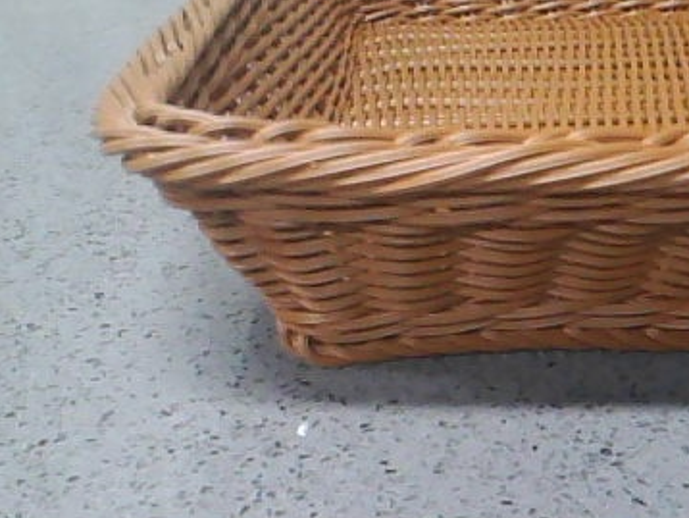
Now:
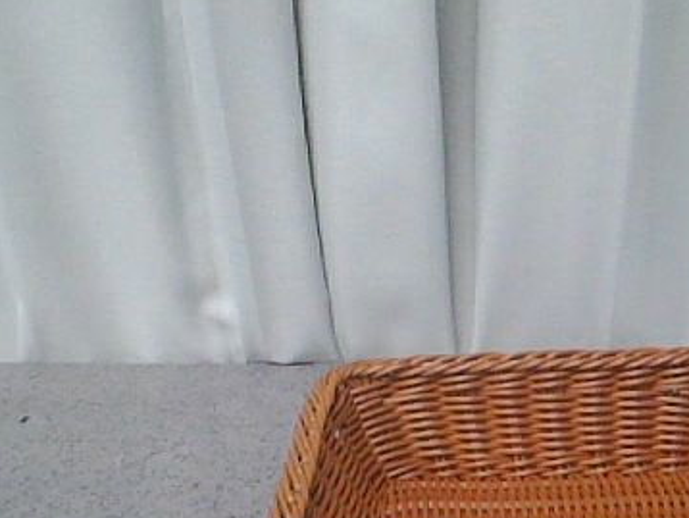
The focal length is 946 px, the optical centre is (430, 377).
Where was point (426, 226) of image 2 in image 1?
out of view
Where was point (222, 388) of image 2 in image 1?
out of view
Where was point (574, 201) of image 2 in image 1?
out of view
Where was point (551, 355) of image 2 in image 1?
out of view
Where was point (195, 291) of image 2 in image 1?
out of view
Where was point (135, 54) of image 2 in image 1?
out of view
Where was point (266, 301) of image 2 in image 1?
out of view
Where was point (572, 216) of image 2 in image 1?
out of view
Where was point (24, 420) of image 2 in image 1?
out of view
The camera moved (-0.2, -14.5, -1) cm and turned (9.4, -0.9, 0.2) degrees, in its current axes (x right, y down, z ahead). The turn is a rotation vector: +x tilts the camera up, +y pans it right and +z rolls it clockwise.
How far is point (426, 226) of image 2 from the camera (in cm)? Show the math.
In image 1: out of view, so can't triangulate
Depth by eye ~ 59.8 cm
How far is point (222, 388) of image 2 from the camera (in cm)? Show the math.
In image 1: out of view, so can't triangulate
Depth by eye ~ 63.0 cm
